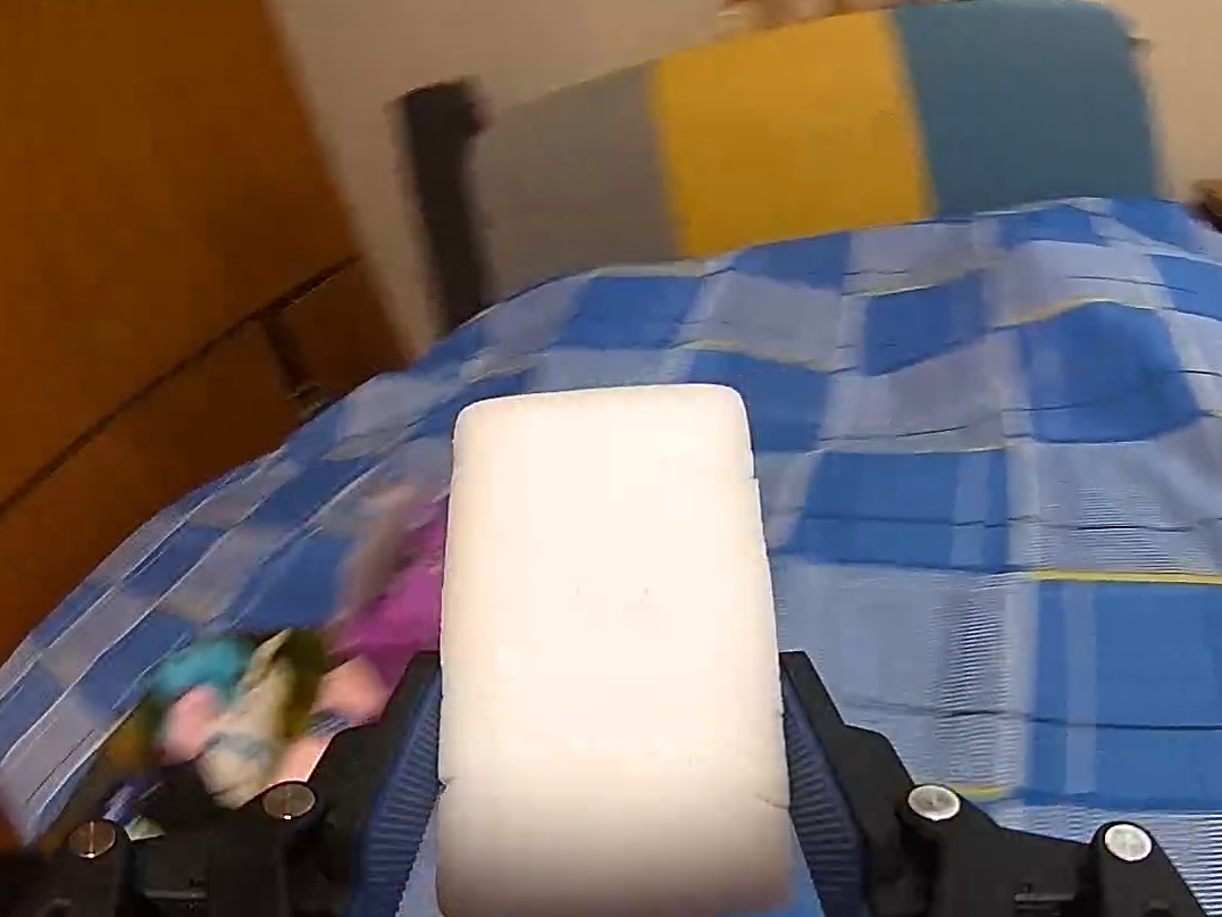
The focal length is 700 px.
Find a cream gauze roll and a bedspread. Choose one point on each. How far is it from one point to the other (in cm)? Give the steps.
Cream gauze roll: pixel (613, 768), depth ~ 9.9 cm
Bedspread: pixel (1112, 538), depth ~ 36.9 cm
Gap in the image plane ~ 32.9 cm
Depth gap = 36.9 - 9.9 = 27.0 cm
Total distance = sqrt(gap in the image plane**2 + depth gap**2) = sqrt(32.9**2 + 27.0**2) = 42.6 cm
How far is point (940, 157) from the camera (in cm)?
81.9
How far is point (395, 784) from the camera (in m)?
0.083
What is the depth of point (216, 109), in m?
1.173
